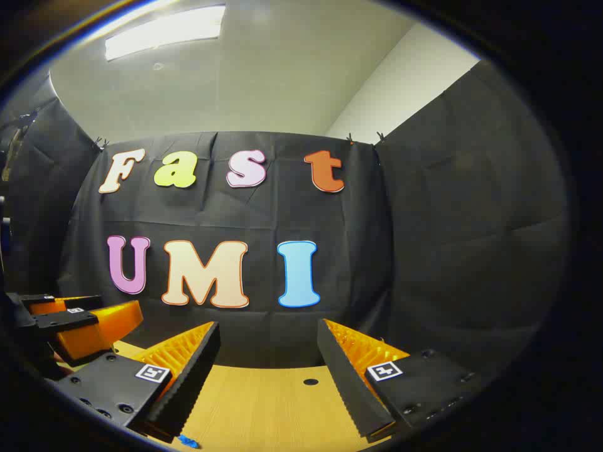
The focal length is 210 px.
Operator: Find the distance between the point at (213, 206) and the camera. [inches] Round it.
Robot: 32 inches
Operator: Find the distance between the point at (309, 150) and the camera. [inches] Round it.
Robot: 40 inches
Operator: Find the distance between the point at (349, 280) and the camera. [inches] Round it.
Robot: 31 inches
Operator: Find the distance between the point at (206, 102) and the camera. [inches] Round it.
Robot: 67 inches
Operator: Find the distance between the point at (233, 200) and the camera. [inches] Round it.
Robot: 33 inches
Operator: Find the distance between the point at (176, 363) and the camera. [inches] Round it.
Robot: 3 inches
